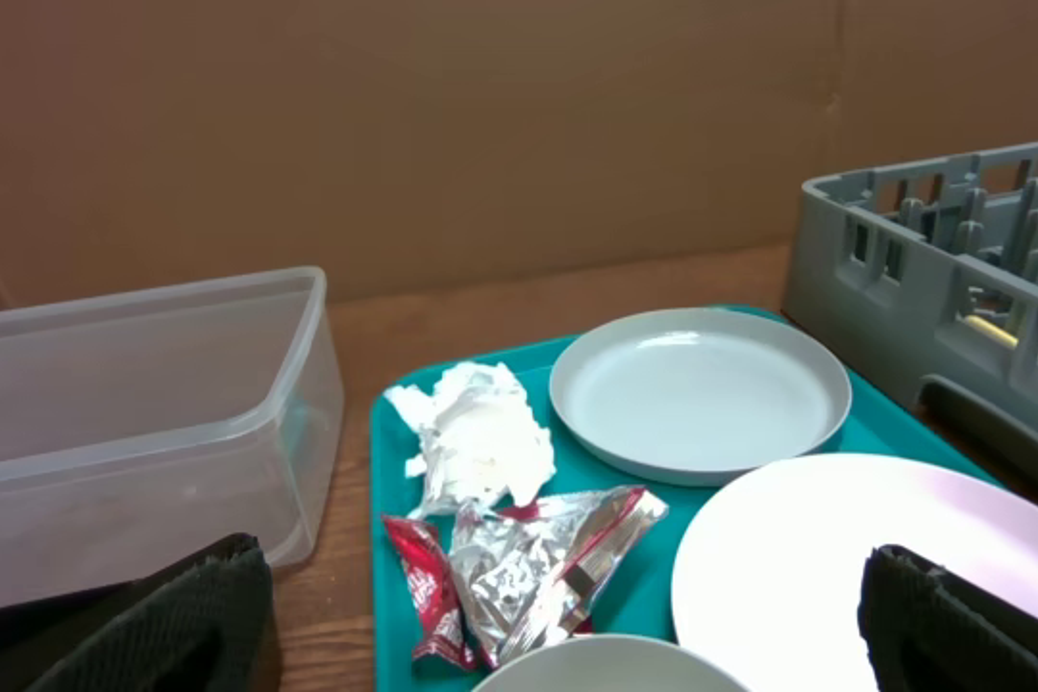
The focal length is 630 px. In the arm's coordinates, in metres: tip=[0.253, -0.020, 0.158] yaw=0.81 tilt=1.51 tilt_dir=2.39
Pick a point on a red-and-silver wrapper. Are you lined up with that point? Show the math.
Red-and-silver wrapper: pixel (537, 554)
Where the gripper would land if it went straight down: below the picture
Error right in the picture ≈ -0.023 m
Error up in the picture ≈ 0.129 m
Picture right, in the arm's axes = (cos(yaw), sin(yaw)) = (cos(0.81), sin(0.81)) = (0.689, 0.724)
Picture up, in the arm's axes = (-sin(yaw), cos(yaw)) = (-0.724, 0.689)
Move = error right × picture right + error up × picture up = -0.023 × (0.689, 0.724) + 0.129 × (-0.724, 0.689) = (-0.109, 0.072) m
New position = tip + move = (0.253, -0.020) + (-0.109, 0.072) = (0.144, 0.052) m
Length of the move = √((-0.109)² + 0.072²) = 0.131 m
Lined up (within 0.02 m)? 0.131 ≥ 0.02, so no
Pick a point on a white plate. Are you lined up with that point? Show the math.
White plate: pixel (700, 393)
Where the gripper would land if it went straight down: below the picture
Error right in the picture ≈ 0.077 m
Error up in the picture ≈ 0.285 m
Picture right, in the arm's axes = (cos(yaw), sin(yaw)) = (cos(0.81), sin(0.81)) = (0.689, 0.724)
Picture up, in the arm's axes = (-sin(yaw), cos(yaw)) = (-0.724, 0.689)
Move = error right × picture right + error up × picture up = 0.077 × (0.689, 0.724) + 0.285 × (-0.724, 0.689) = (-0.153, 0.252) m
New position = tip + move = (0.253, -0.020) + (-0.153, 0.252) = (0.100, 0.232) m
Length of the move = √((-0.153)² + 0.252²) = 0.295 m
Lined up (within 0.02 m)? 0.295 ≥ 0.02, so no
